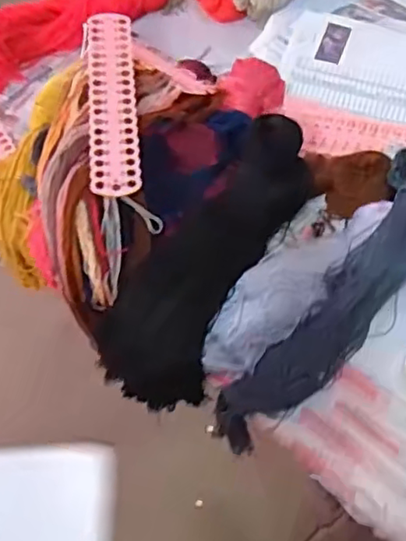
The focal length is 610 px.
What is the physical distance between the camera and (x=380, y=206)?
2.306ft

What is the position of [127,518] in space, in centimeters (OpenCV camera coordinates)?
(-13.5, 44.4, 111.1)

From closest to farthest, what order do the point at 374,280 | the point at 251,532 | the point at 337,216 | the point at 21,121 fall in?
the point at 374,280 → the point at 337,216 → the point at 21,121 → the point at 251,532

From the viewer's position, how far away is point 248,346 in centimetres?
66.5

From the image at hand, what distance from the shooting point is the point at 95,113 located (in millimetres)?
759

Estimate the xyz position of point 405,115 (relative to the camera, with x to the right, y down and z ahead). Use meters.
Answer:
(0.275, -0.211, 0.804)

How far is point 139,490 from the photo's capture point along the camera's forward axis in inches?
44.52

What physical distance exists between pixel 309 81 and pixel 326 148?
107 mm

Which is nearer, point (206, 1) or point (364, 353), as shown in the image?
point (364, 353)

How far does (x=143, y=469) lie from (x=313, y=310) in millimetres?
609

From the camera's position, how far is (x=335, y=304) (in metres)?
0.680

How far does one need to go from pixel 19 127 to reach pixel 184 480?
69.4 cm

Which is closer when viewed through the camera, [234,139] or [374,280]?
[374,280]

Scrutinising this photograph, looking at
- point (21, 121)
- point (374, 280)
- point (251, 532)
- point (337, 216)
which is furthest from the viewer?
point (251, 532)

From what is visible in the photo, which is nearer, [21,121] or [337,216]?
[337,216]

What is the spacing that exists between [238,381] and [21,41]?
618 mm

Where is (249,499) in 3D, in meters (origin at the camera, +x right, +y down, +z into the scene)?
(0.089, 0.431, 1.153)

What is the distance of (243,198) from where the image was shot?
0.739m

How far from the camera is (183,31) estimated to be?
95.1 centimetres

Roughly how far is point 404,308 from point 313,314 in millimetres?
115

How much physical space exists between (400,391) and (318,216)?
0.784 ft

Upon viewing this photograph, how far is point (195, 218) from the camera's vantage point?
0.741 metres

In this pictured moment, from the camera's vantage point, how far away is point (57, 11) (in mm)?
925
